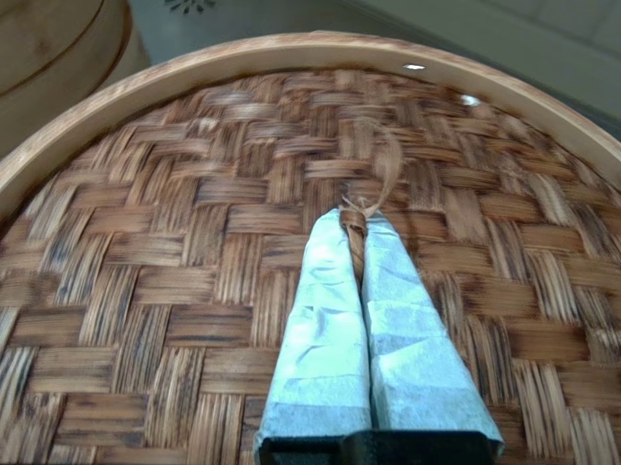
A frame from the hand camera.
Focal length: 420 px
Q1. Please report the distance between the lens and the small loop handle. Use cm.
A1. The depth is 16.6 cm.

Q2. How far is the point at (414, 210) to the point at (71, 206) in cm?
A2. ~13.4 cm

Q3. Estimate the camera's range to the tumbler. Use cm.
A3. This image doesn't seem to have a tumbler in it.

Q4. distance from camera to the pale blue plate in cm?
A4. I don't see the pale blue plate anywhere in the frame.

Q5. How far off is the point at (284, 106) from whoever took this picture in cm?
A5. Roughly 19.4 cm from the viewpoint.

